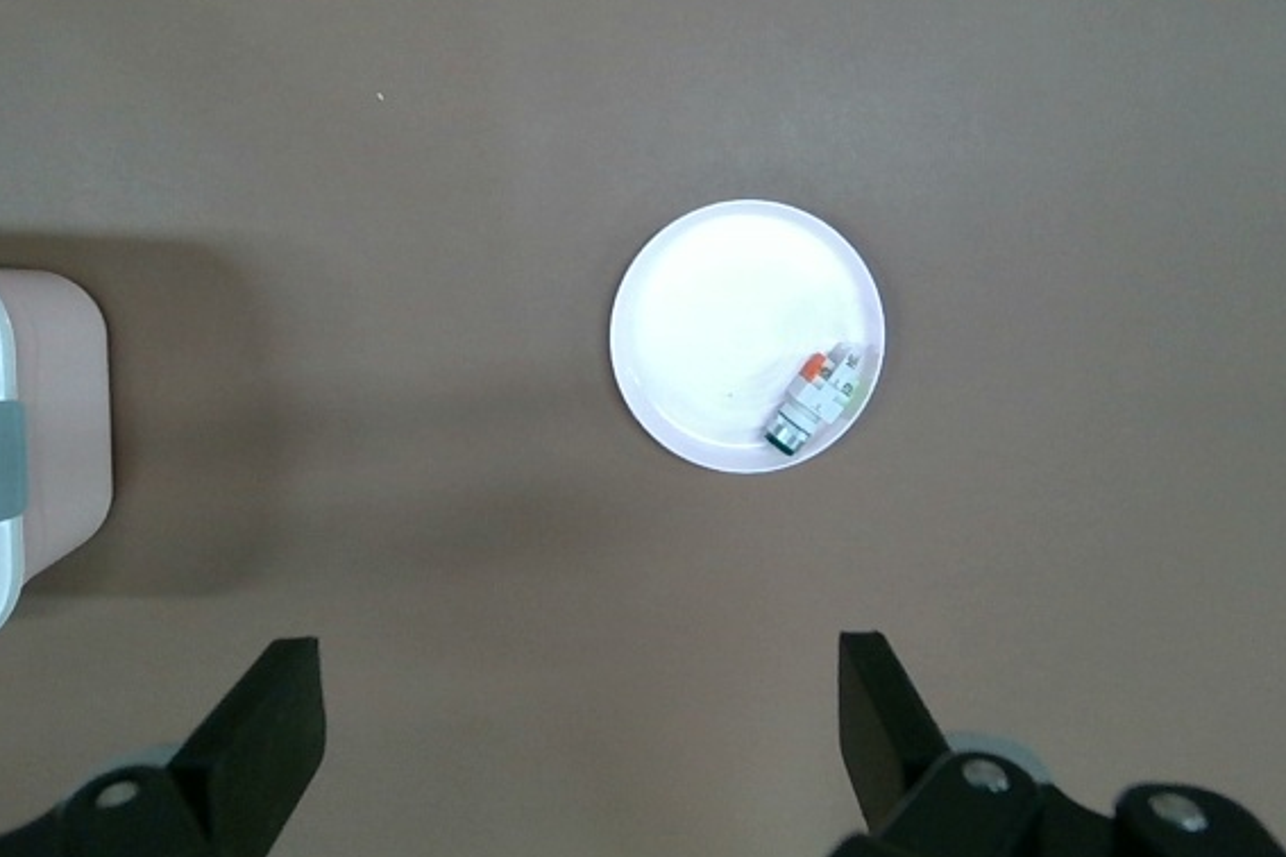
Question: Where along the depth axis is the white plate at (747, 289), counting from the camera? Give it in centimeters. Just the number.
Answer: 60.1

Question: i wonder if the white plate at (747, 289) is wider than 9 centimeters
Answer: yes

